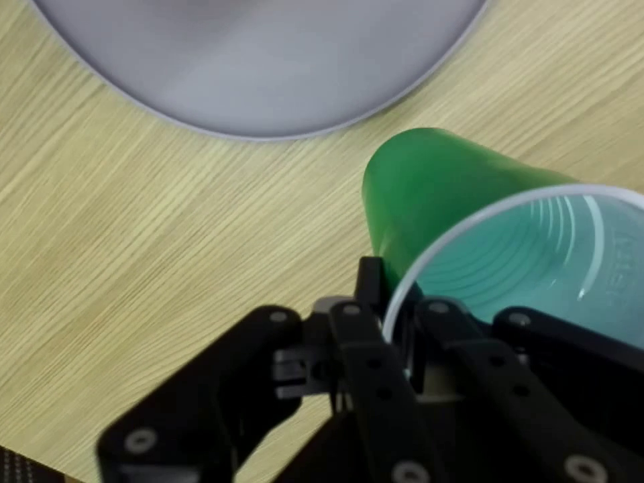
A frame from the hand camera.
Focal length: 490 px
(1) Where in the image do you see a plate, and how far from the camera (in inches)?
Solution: <270, 94>, 11.8 in
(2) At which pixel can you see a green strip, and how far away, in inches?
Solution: no green strip in this image
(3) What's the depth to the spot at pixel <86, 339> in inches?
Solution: 16.3 in
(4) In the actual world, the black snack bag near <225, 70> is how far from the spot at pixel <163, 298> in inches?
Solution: black snack bag not visible
